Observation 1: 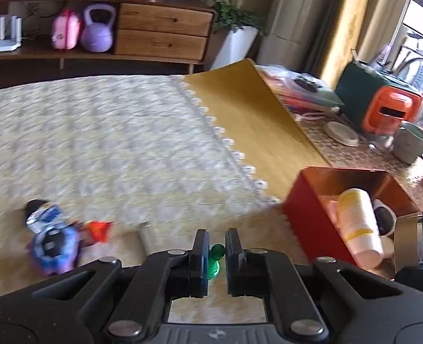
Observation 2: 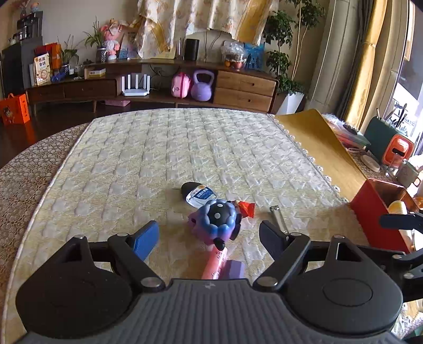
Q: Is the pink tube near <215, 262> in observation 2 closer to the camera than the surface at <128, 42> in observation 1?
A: Yes
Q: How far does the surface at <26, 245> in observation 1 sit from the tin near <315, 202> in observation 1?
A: 31 cm
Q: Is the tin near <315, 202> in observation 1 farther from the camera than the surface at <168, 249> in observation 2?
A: Yes
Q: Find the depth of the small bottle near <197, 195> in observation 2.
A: 26 cm
